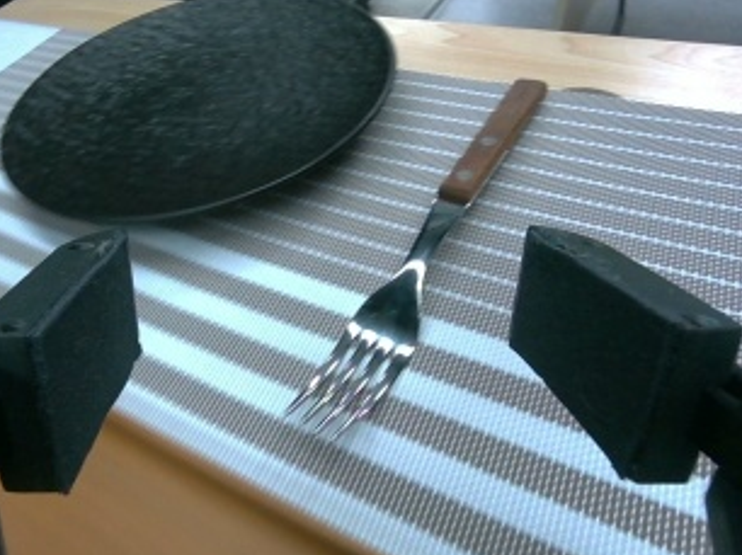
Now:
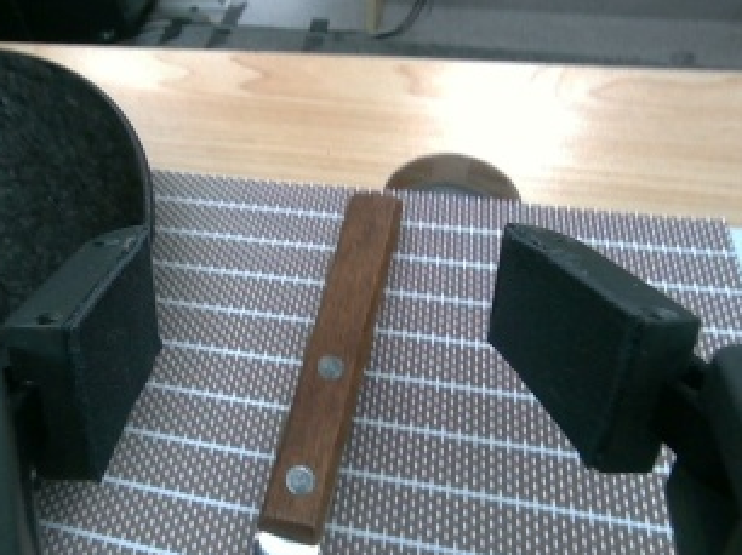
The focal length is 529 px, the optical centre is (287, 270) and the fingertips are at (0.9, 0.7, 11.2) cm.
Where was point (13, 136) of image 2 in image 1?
[309, 37]
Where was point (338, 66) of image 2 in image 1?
[517, 34]
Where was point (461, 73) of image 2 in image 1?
[611, 43]
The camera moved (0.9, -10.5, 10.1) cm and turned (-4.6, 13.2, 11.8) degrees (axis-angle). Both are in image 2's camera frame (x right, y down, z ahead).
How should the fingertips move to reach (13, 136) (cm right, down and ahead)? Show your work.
In image 1: (309, 37)
Lens distortion: small
With the camera's turn undone = (309, 37) rotated by (4.6, -13.2, -11.8) degrees = (128, -10)
Parallax in y = -10 - 136 = -146 px
Pixels from centre = -10 - 270 = -280 px
Depth = (focal length * move down - pixels from centre * move ahead) / parallax = (529 * (-10.5) - (-280) * 10.1) / (-146) = (-5554.5 - (-2828)) / (-146) = -2726.5 / (-146) = 18.7 cm
Right of the camera = (x - centre x) * depth / focal length = (13 - 287) * 18.7 / 529 = -9.7 cm
Down from the camera = (y - centre y) * depth / focal length = (136 - 270) * 18.7 / 529 = -4.7 cm
From the fingertips = (right, down, depth) - fingertips = (-9.7, -4.7, 18.7) - (0.9, 0.7, 11.2) = (-10.6, -5.4, 7.5) cm
Would closing now pinch that exact spot? no
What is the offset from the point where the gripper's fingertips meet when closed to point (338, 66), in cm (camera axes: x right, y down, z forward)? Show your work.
In image 1: (517, 34)
Lens distortion: small
With the camera's turn undone = (517, 34) rotated by (4.6, -13.2, -11.8) degrees = (335, -32)
Parallax in y = -32 - 66 = -98 px
Pixels from centre = -32 - 270 = -302 px
Depth = (focal length * move down - pixels from centre * move ahead) / parallax = (529 * (-10.5) - (-302) * 10.1) / (-98) = (-5554.5 - (-3050.2)) / (-98) = -2504.3 / (-98) = 25.6 cm
Right of the camera = (x - centre x) * depth / focal length = (338 - 287) * 25.6 / 529 = 2.5 cm
Down from the camera = (y - centre y) * depth / focal length = (66 - 270) * 25.6 / 529 = -9.9 cm
From the fingertips = (right, down, depth) - fingertips = (2.5, -9.9, 25.6) - (0.9, 0.7, 11.2) = (1.6, -10.6, 14.4) cm
Would closing now pinch that exact spot? no
